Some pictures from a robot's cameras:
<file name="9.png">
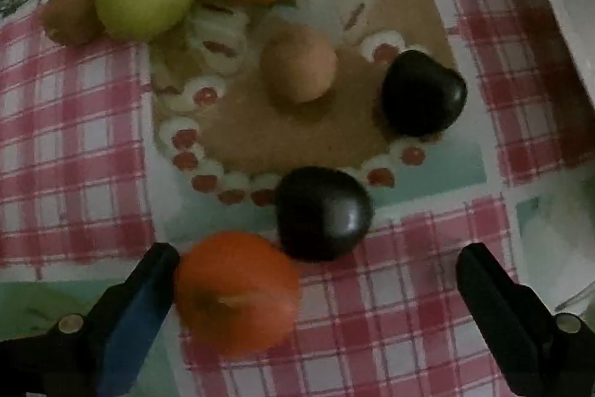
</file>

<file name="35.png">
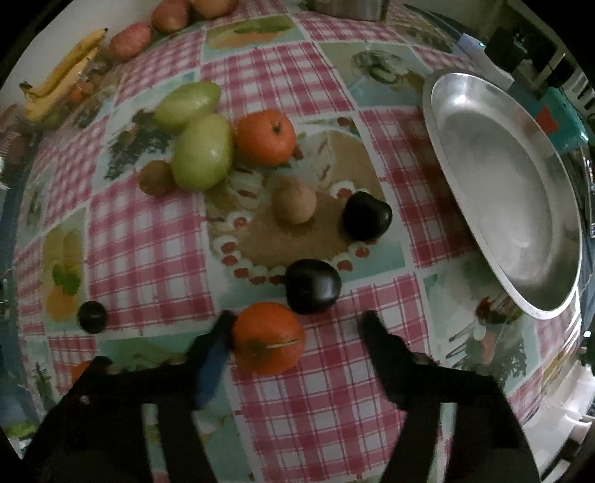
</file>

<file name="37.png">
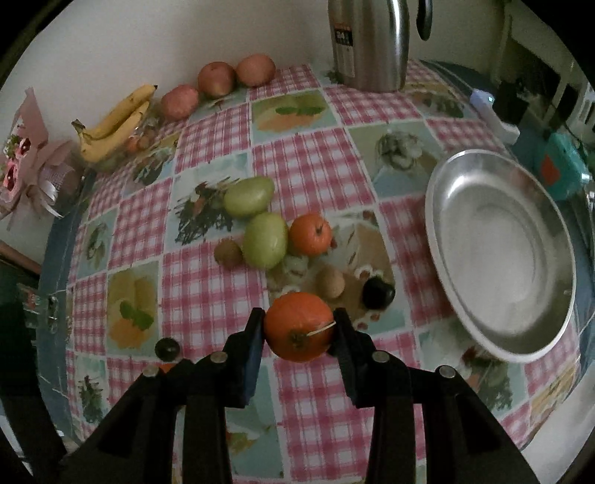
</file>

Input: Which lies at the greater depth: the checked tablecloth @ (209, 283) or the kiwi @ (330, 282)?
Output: The checked tablecloth
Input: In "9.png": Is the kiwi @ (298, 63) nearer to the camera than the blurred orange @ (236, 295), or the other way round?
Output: The blurred orange
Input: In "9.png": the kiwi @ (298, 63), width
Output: 2.4 centimetres
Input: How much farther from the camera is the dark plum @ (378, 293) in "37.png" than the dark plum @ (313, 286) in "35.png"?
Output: 6.1 centimetres
